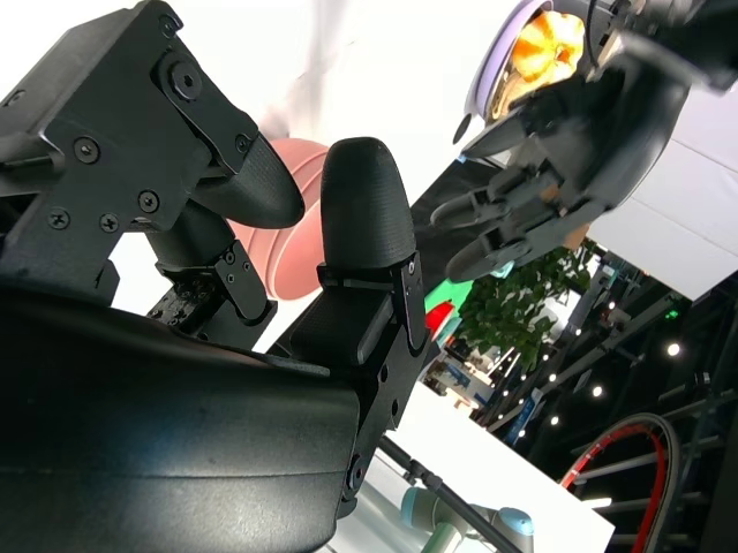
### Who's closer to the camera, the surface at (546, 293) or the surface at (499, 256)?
The surface at (499, 256).

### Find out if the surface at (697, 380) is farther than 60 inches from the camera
Yes.

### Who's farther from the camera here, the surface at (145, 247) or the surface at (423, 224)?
The surface at (423, 224).

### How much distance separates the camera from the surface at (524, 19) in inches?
Approximately 24.9 inches.

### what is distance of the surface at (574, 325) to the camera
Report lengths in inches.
Approximately 186.5 inches.

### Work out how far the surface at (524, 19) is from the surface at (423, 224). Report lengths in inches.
Approximately 18.7 inches.

